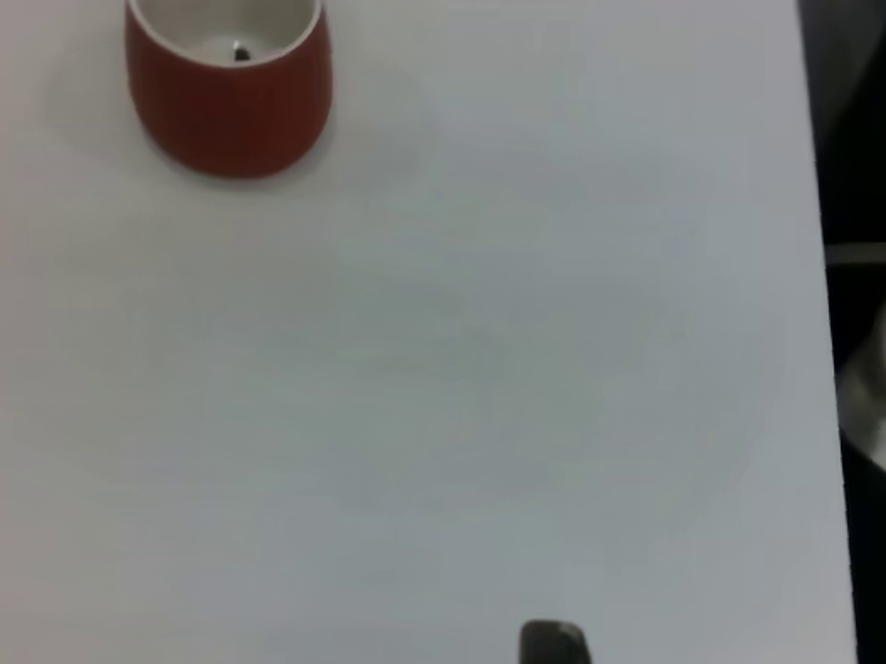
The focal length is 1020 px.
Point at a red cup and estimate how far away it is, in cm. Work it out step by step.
Position in the image: (231, 76)
Endpoints: (130, 89), (332, 89)
Apparent size = 332 - 130 = 202 px
Real size ~ 9.3 cm
Depth = focal length * real size / apparent size = 1020 * 9.3 / 202 = 47.0 cm
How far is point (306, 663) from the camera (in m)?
0.439
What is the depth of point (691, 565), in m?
0.478
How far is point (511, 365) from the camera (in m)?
0.497
